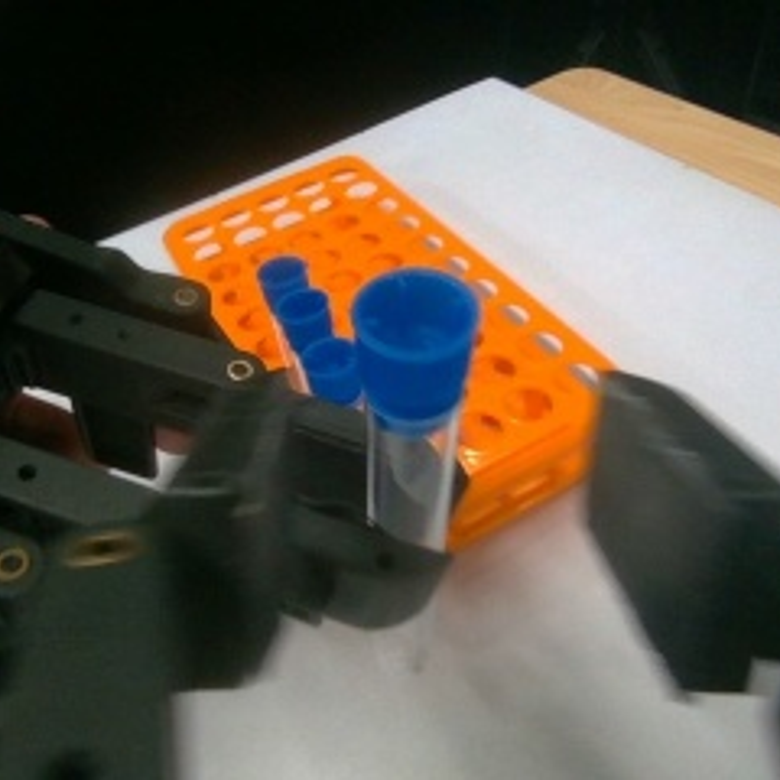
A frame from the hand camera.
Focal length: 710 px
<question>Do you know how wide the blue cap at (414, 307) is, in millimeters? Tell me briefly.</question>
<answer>It measures about 13 mm.</answer>
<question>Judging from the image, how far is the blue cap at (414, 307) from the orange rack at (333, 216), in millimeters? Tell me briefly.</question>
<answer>Approximately 295 mm.</answer>
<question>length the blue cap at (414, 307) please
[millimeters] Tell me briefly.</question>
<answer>About 22 mm.</answer>
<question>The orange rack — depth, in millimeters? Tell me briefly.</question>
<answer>Approximately 375 mm.</answer>
